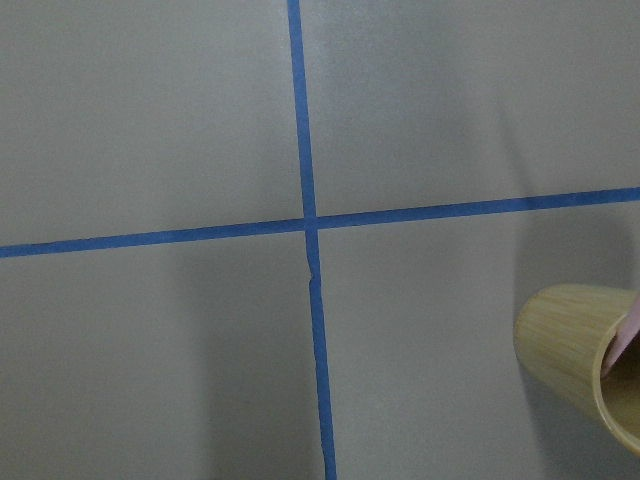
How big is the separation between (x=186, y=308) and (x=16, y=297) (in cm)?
15.2

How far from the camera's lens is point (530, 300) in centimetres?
34.8

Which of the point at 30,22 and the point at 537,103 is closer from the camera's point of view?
the point at 537,103

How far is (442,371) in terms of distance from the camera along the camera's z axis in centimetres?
35.8

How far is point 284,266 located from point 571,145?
0.791 ft

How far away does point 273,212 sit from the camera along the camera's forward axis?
14.77 inches

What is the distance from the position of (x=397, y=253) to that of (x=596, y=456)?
0.695 ft

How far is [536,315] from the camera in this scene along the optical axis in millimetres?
319

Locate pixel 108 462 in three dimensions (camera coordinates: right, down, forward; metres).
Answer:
(-0.177, 0.186, 0.383)

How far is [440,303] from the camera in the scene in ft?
1.181

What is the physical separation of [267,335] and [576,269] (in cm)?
24.4

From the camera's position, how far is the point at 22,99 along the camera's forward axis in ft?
1.313

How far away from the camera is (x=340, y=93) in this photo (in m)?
0.373

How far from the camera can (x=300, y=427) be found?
368 millimetres

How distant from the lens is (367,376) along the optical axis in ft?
1.195

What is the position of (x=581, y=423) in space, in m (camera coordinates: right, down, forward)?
(0.196, 0.139, 0.347)

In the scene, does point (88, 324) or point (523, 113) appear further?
point (88, 324)

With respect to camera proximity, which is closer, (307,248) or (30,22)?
(307,248)

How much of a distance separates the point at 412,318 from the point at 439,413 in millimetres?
76

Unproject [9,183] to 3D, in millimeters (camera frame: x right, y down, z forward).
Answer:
(-270, -48, 399)

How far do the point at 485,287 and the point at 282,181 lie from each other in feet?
0.591
